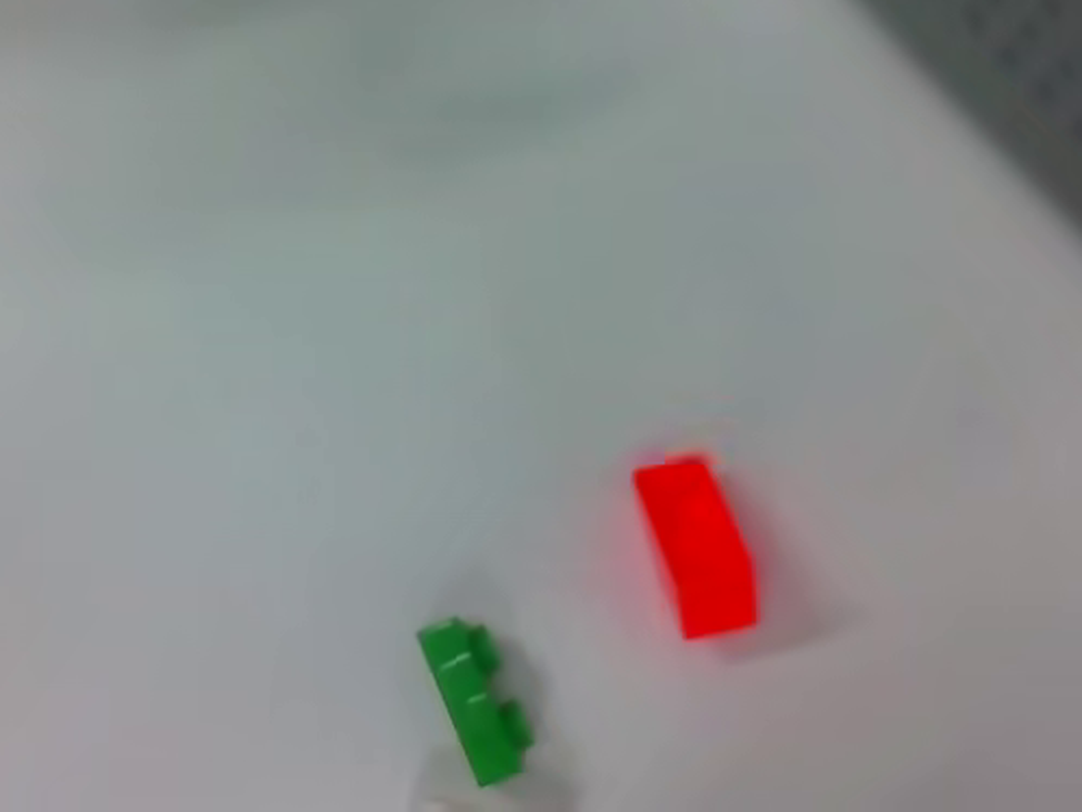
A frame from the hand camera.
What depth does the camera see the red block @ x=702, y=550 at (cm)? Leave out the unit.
26

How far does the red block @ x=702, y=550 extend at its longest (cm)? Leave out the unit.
4

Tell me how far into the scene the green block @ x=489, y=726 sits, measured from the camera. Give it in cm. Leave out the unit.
25

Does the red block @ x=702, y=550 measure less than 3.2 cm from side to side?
Yes

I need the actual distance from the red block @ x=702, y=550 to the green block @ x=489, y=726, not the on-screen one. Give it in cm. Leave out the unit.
5

